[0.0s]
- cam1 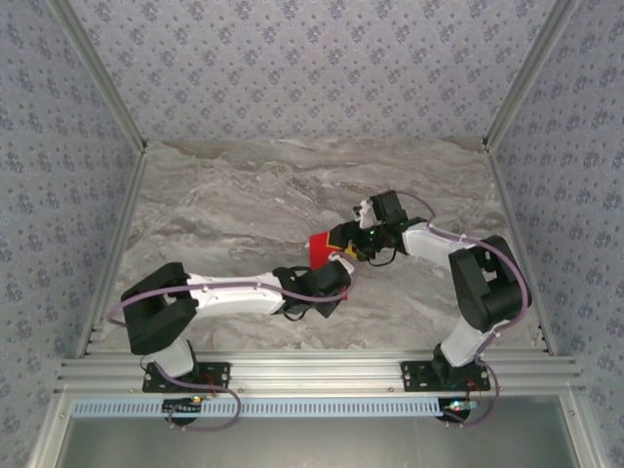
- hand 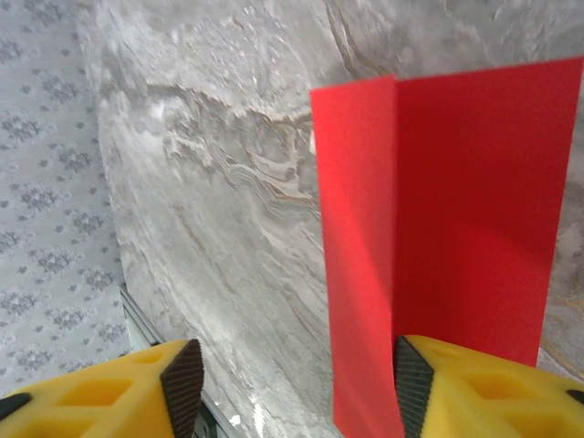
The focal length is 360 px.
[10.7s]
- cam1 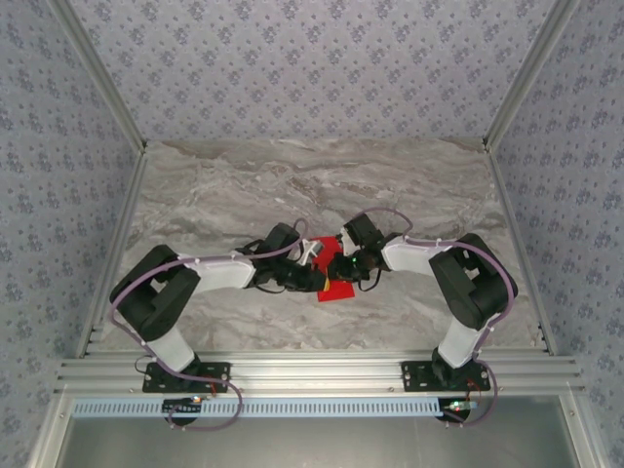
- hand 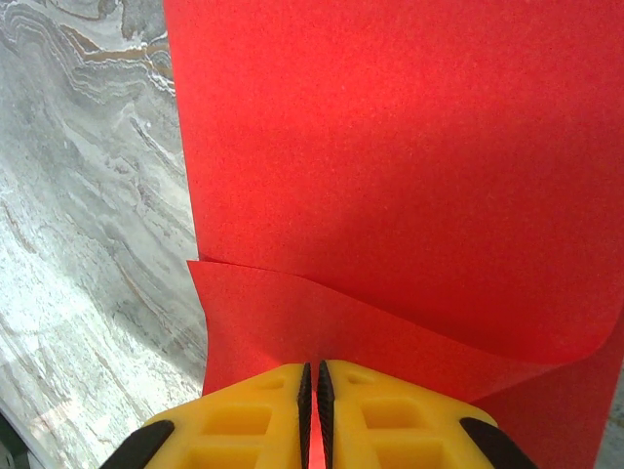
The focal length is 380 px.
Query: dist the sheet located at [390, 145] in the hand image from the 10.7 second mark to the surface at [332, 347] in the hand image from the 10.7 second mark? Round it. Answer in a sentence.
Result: Going straight from the sheet located at [390, 145] in the hand image from the 10.7 second mark to the surface at [332, 347] in the hand image from the 10.7 second mark covers 2 in.
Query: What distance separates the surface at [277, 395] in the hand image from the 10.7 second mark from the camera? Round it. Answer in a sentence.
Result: The surface at [277, 395] in the hand image from the 10.7 second mark lies at roughly 3 in from the camera.
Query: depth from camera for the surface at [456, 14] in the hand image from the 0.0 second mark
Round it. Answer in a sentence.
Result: Measured from the camera, the surface at [456, 14] in the hand image from the 0.0 second mark is 4 in away.
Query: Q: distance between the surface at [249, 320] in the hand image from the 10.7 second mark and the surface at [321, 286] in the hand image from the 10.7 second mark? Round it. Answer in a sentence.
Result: The Euclidean distance from the surface at [249, 320] in the hand image from the 10.7 second mark to the surface at [321, 286] in the hand image from the 10.7 second mark measures 1 in.
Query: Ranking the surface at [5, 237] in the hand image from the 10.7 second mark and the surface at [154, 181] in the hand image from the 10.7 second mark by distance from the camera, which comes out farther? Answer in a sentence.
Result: As for the surface at [5, 237] in the hand image from the 10.7 second mark and the surface at [154, 181] in the hand image from the 10.7 second mark, the farther away is the surface at [5, 237] in the hand image from the 10.7 second mark.
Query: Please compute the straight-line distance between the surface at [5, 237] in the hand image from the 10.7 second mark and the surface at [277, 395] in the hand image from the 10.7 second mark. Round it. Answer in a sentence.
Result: The segment joining the surface at [5, 237] in the hand image from the 10.7 second mark and the surface at [277, 395] in the hand image from the 10.7 second mark has a length of 8 in.
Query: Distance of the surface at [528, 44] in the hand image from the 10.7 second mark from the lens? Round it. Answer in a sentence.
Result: The surface at [528, 44] in the hand image from the 10.7 second mark lies at roughly 2 in from the camera.
